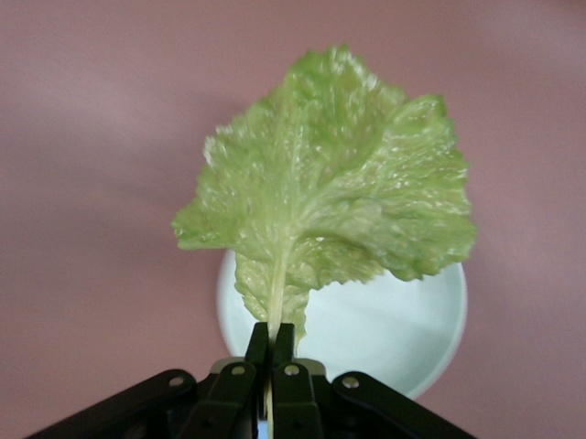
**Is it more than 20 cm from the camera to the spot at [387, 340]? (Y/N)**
Y.

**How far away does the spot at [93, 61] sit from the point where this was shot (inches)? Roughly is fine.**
Close to 11 in.

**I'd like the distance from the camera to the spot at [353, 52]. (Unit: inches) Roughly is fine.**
It's roughly 12 in from the lens.

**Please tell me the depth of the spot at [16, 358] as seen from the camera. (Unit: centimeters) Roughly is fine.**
Maybe 31 cm.

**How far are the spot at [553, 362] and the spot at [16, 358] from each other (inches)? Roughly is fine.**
It comes to 19 in.

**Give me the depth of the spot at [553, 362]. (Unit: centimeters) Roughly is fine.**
Roughly 32 cm from the viewpoint.

